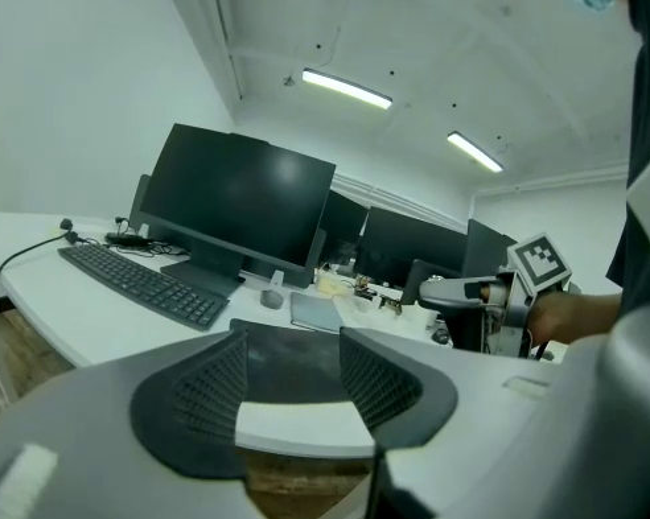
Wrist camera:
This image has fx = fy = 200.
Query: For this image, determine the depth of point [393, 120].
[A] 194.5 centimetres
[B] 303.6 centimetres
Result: [B]
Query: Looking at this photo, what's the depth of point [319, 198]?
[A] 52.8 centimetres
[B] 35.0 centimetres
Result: [A]
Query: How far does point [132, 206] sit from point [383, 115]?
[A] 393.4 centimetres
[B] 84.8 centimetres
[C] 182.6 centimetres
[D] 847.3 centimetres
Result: [A]
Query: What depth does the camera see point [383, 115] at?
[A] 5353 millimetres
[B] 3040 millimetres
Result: [B]
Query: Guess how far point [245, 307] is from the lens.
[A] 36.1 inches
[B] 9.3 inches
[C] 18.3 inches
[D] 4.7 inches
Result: [C]
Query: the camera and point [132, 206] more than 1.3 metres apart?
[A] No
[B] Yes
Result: [A]
